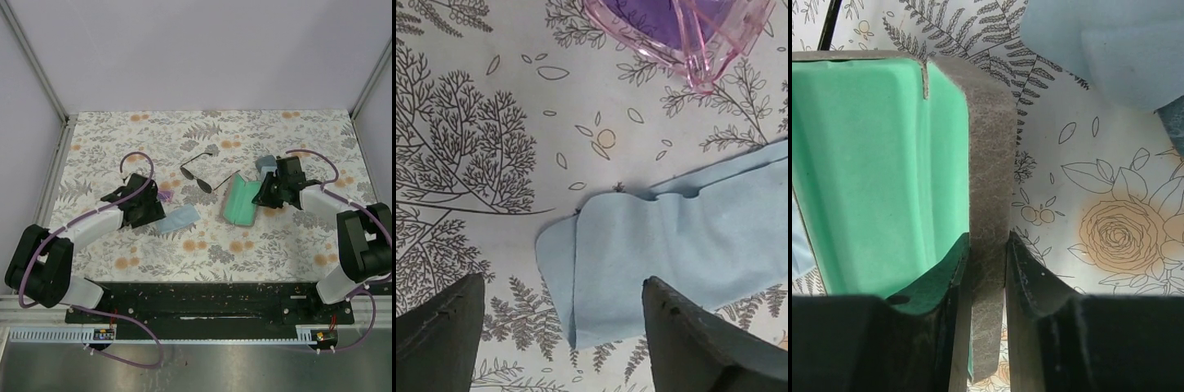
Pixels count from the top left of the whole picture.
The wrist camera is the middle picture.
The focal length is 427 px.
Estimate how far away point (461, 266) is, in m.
0.169
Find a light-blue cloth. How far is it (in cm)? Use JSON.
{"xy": [696, 242], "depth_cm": 19.0}
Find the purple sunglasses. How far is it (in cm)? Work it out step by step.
Position in the image: (685, 8)
Opposite edges: (604, 29), (763, 29)
Size in pixels = 763 − 604 = 159 px
Actual size ≈ 5.6 cm
Depth = focal length × actual size / size in pixels = 427 × 5.6 / 159 = 15.0 cm
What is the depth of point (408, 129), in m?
0.146
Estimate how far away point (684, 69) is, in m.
0.160
